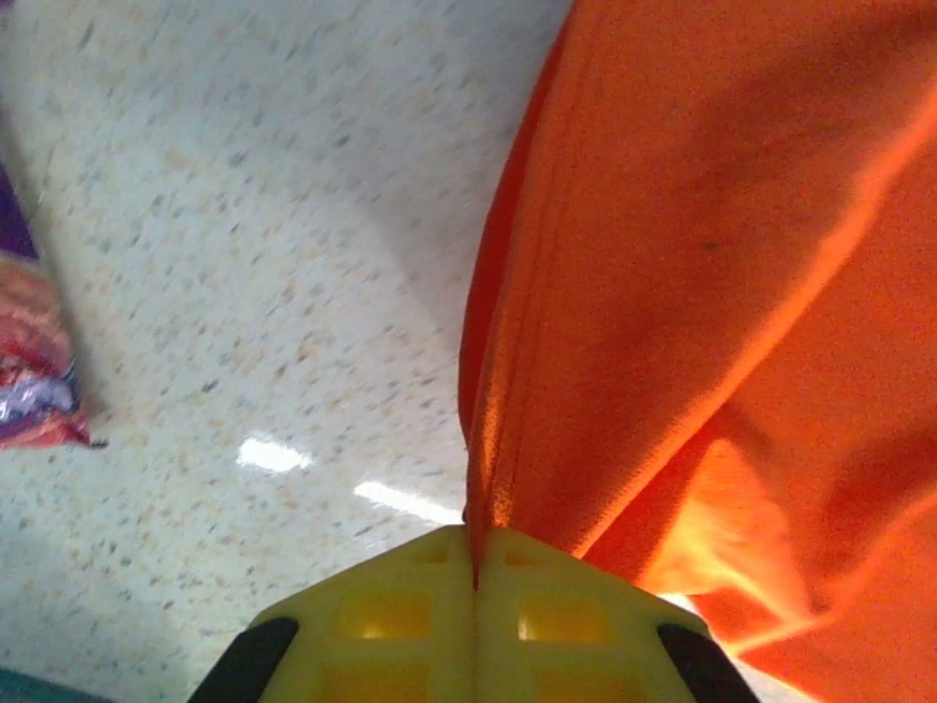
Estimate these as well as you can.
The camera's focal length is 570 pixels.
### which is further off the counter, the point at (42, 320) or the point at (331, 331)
the point at (42, 320)

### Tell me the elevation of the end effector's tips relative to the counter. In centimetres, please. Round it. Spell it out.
twelve centimetres

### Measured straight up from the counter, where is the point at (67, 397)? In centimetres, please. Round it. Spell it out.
two centimetres

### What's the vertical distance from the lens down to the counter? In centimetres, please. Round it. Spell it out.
twenty centimetres

